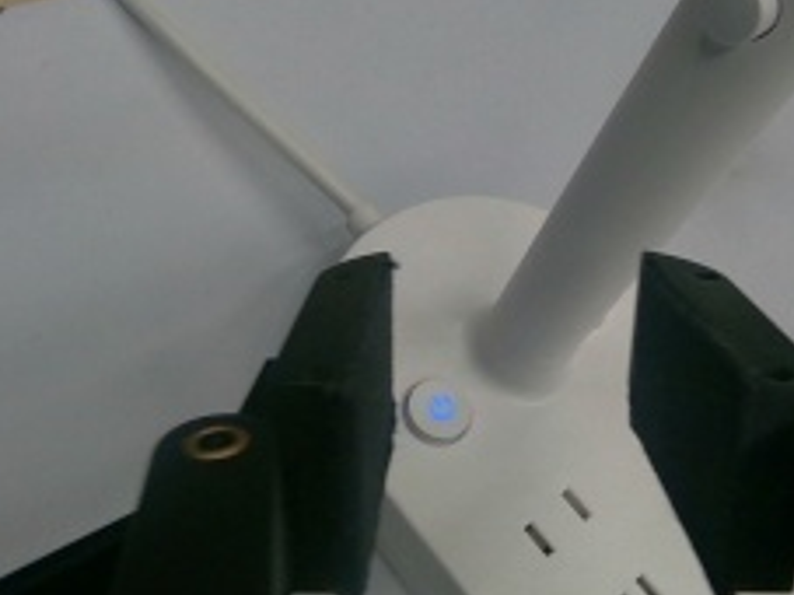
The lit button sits 17.4 cm from the camera.
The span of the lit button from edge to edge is 1.4 cm.
